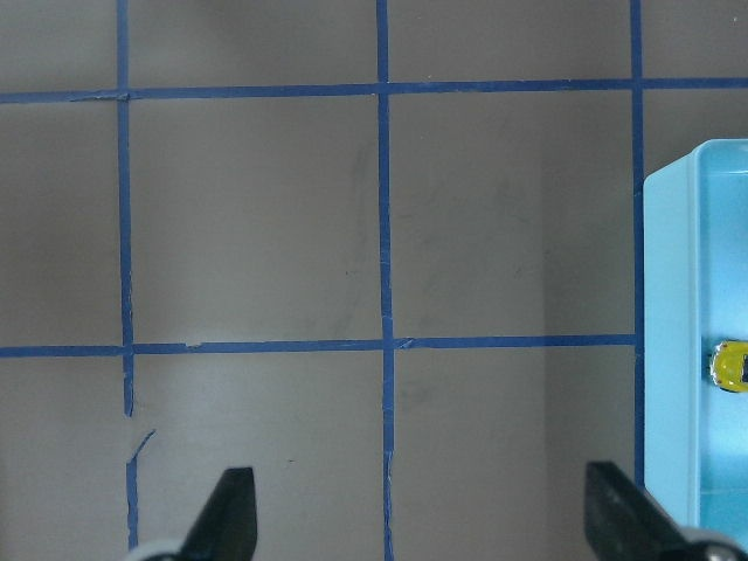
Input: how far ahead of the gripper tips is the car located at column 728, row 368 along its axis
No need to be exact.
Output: 32 cm
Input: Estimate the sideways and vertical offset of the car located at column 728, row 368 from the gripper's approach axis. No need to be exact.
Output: right: 30 cm, then down: 5 cm
